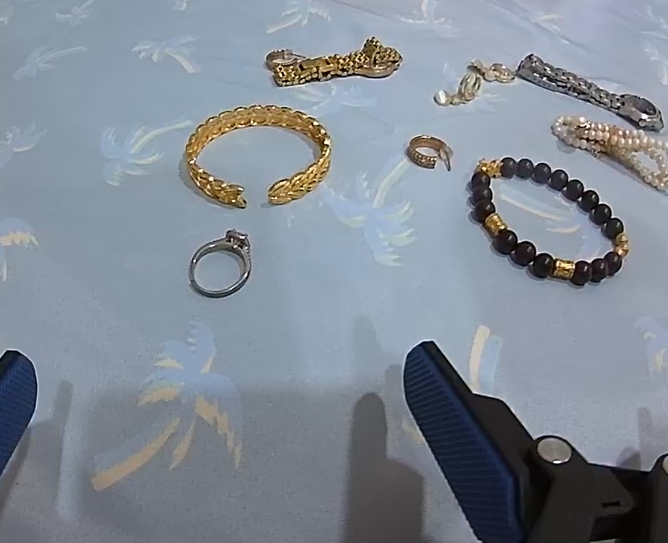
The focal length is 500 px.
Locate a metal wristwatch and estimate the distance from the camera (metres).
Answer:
(590, 90), 0.237 metres

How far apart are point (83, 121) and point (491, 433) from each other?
0.22 m

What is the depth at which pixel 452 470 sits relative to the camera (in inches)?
3.82

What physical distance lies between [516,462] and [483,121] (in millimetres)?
179

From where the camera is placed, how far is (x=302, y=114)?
8.10 inches

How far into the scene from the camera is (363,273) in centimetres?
16.5

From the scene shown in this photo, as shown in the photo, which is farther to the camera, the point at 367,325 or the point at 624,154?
the point at 624,154

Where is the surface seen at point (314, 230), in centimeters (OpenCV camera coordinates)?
(-0.7, -1.4, 17.6)

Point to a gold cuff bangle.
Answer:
(259, 156)

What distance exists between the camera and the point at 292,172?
0.635 ft

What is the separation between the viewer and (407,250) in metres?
0.17

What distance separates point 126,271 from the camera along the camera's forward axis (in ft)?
0.53

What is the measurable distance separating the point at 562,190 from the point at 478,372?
95 millimetres

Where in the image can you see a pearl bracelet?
(614,149)

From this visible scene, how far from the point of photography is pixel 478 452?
0.09 metres

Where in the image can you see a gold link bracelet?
(331, 63)

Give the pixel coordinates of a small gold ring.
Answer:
(425,149)

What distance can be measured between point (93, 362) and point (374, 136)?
14.5 cm

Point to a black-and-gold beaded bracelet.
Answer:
(549, 218)

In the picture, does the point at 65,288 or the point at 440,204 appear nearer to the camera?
the point at 65,288

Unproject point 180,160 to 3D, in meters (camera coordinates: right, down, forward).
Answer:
(-0.063, -0.046, 0.195)

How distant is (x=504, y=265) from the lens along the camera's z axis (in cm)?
16.9

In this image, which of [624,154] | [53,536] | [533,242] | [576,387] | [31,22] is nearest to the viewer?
[53,536]
